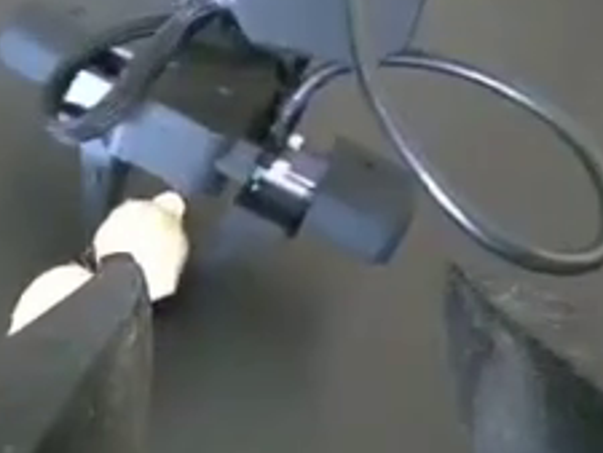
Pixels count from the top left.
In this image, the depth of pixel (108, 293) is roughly 94 mm.
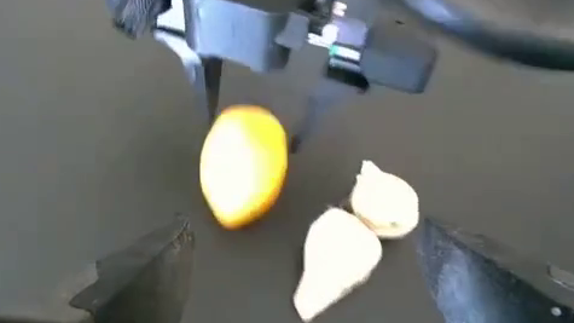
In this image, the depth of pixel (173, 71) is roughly 342 mm.
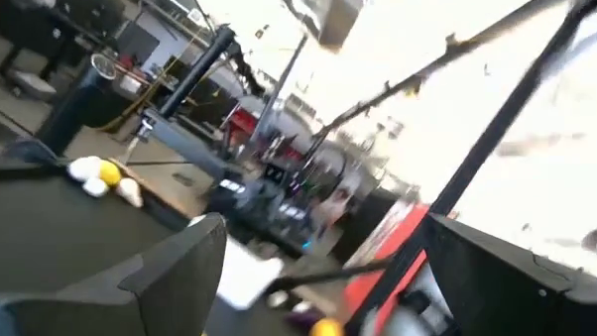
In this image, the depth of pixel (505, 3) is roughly 2703 mm.
